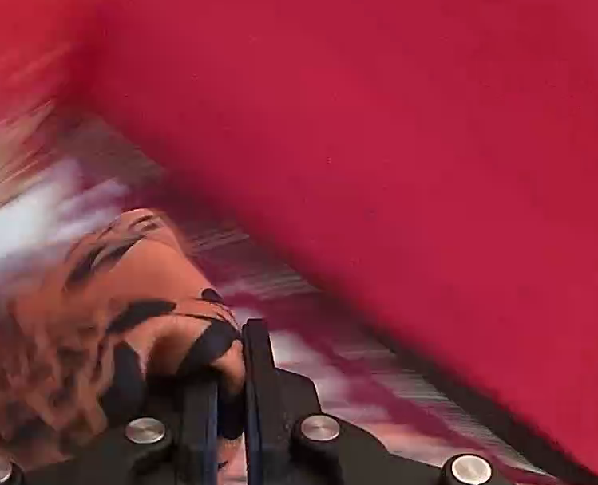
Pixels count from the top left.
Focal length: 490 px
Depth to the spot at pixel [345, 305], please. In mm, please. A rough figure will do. 385 mm
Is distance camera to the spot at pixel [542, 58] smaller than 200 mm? no
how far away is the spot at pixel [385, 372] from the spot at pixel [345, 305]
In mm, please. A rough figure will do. 63 mm
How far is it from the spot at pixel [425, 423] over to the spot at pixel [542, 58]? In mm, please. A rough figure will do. 307 mm
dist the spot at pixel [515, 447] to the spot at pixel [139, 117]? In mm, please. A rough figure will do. 445 mm
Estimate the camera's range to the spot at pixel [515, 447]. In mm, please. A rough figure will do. 400 mm
